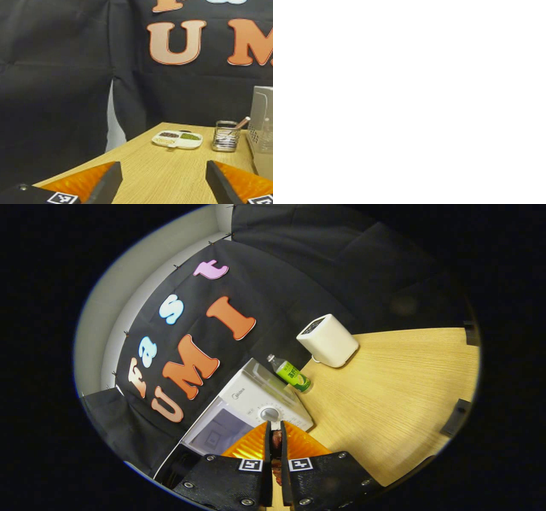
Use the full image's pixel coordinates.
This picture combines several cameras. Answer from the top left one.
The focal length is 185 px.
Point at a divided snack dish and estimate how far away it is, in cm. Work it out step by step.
Location: (177, 139)
Edges: (153, 137), (202, 141)
Size in the image = √((202 − 153)² + (141 − 137)²) = 49 px
True size ≈ 18.5 cm
Depth = focal length × true size ÷ size in the image = 185 × 18.5 ÷ 49 = 69.8 cm
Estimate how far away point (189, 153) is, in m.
0.569
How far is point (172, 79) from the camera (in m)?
1.003
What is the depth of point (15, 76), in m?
0.568
